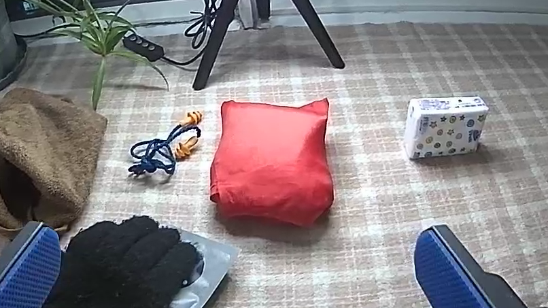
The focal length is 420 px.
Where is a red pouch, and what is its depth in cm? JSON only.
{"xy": [269, 168], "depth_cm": 33.6}
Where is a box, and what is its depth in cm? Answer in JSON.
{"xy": [443, 125], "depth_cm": 34.9}
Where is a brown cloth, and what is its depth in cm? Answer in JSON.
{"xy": [31, 162], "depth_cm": 32.8}
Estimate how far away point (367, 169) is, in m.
0.376
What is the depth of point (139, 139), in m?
0.434
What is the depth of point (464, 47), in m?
0.507
